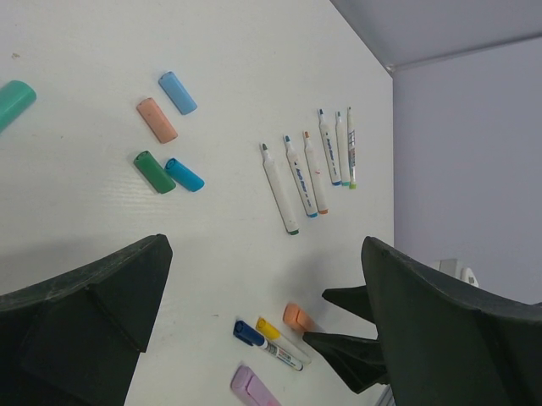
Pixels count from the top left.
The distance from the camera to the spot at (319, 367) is 44.1 centimeters.
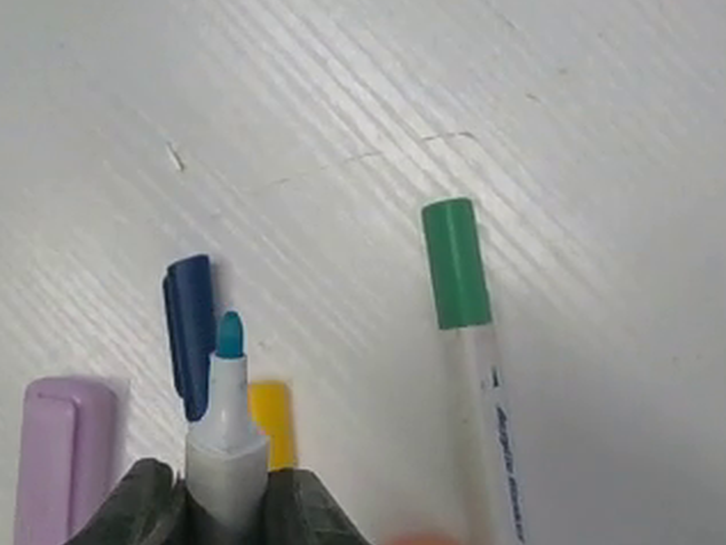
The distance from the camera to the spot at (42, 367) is 23.9 centimeters.
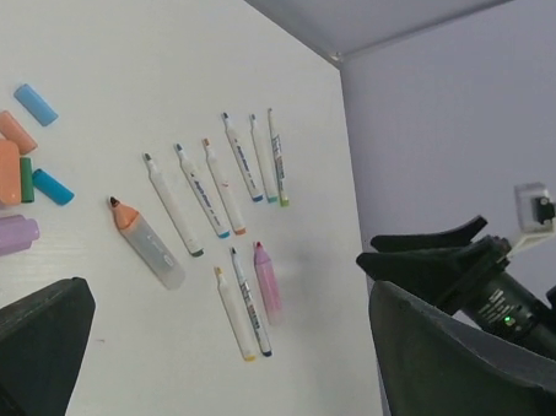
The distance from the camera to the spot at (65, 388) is 12.4 centimeters.
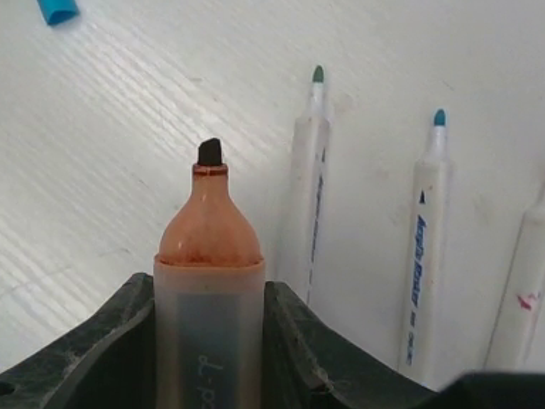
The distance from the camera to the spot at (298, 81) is 21.3 centimeters.
